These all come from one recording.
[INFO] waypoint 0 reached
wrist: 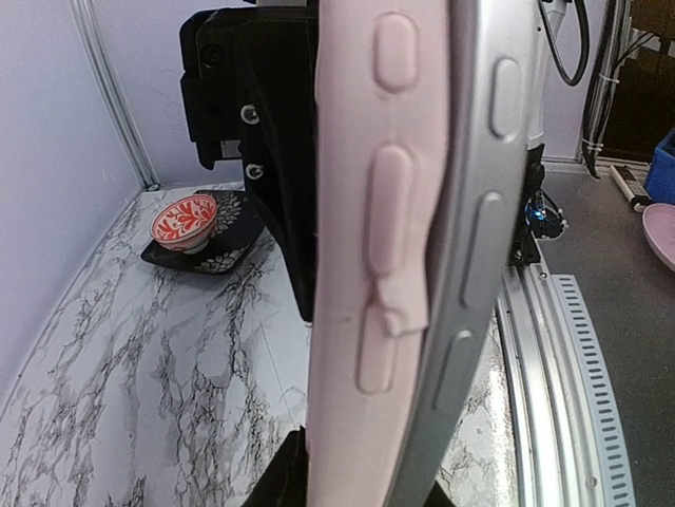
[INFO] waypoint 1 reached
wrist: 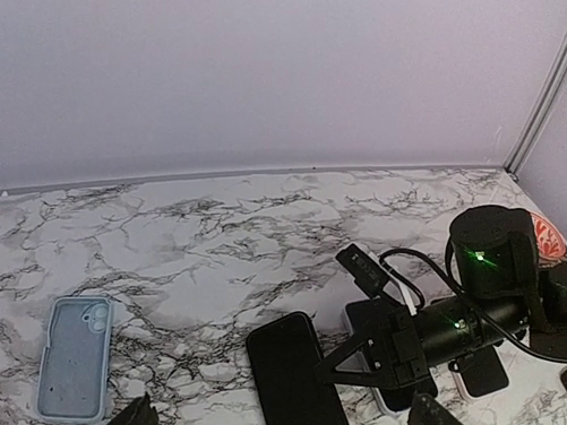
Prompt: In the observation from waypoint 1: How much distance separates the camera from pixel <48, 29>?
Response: 414 mm

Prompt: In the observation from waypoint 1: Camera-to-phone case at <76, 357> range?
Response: 352 mm

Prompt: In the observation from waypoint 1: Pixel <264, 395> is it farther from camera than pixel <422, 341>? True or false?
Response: true

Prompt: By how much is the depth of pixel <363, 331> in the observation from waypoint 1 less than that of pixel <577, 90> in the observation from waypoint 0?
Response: 211 mm

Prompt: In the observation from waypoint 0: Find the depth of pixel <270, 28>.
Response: 80 mm

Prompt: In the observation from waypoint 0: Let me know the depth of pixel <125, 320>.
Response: 461 mm

